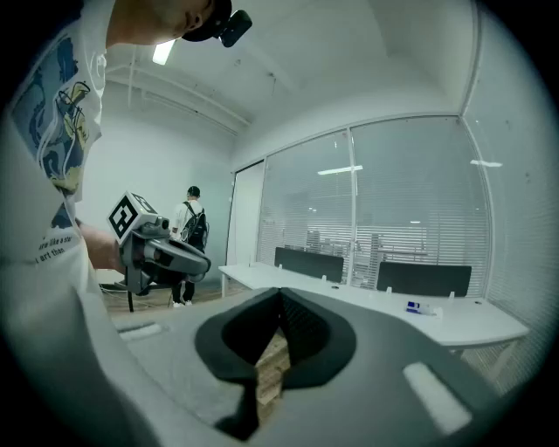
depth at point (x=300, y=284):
104.0 centimetres
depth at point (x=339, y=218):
117.5 centimetres
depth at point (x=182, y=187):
199.5 centimetres
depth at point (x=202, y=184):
224.4 centimetres
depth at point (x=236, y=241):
218.1 centimetres
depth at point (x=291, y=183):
159.5 centimetres
